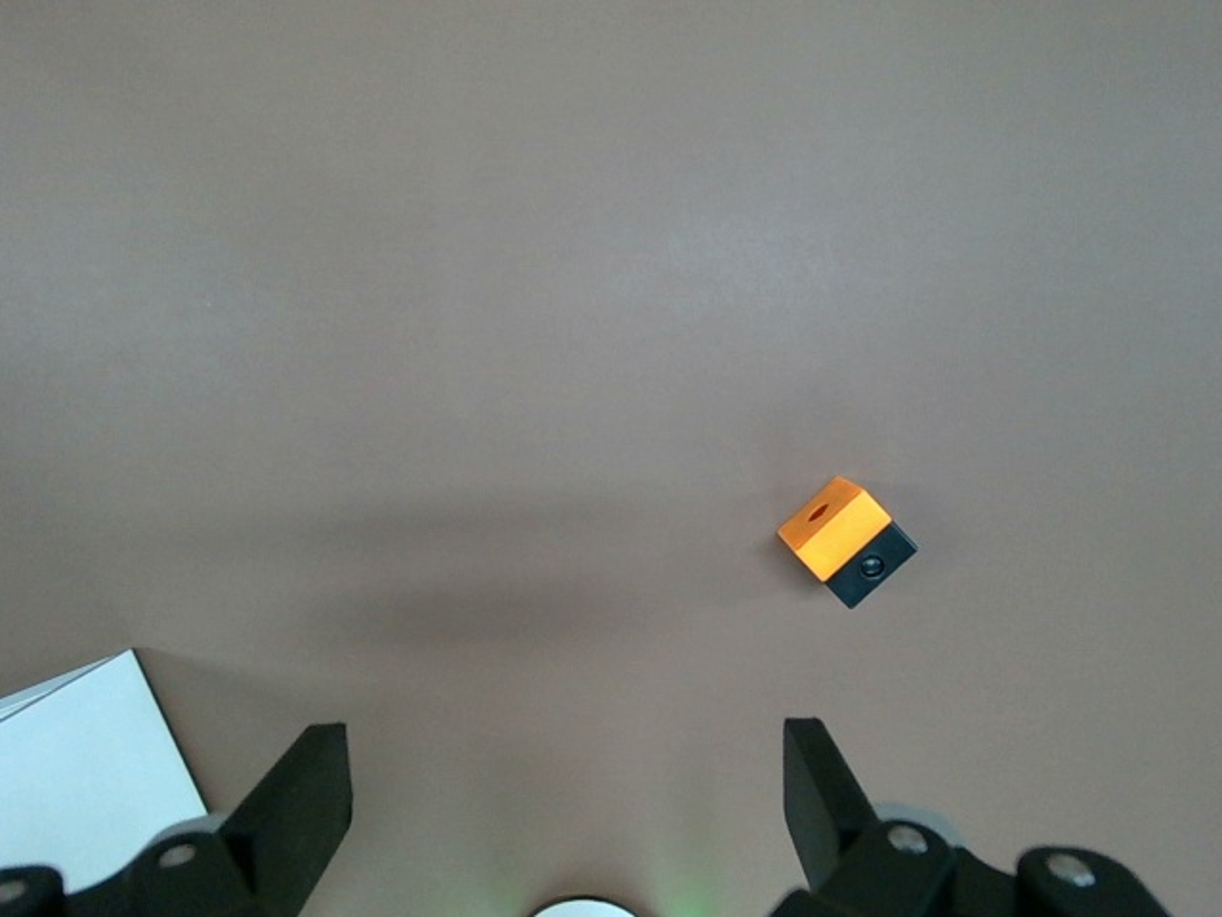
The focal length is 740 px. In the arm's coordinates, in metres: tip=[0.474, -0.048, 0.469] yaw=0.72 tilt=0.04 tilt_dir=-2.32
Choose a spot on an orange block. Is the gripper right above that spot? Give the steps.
Orange block: pixel (844, 541)
Going straight down, the gripper lands at: (622, 464)
Gap right in the image ≈ 0.172 m
Gap up in the image ≈ -0.053 m
Image right, in the arm's axes = (cos(yaw), sin(yaw)) = (cos(0.72), sin(0.72)) = (0.752, 0.659)
Image up, in the arm's axes = (-sin(yaw), cos(yaw)) = (-0.659, 0.752)
Move = gap right × image right + gap up × image up = 0.172 × (0.752, 0.659) + (-0.053) × (-0.659, 0.752) = (0.164, 0.073) m
New position = tip + move = (0.474, -0.048) + (0.164, 0.073) = (0.638, 0.025) m
Length of the move = √(0.164² + 0.073²) = 0.180 m
Lined up (within 0.02 m)? 0.180 ≥ 0.02, so no
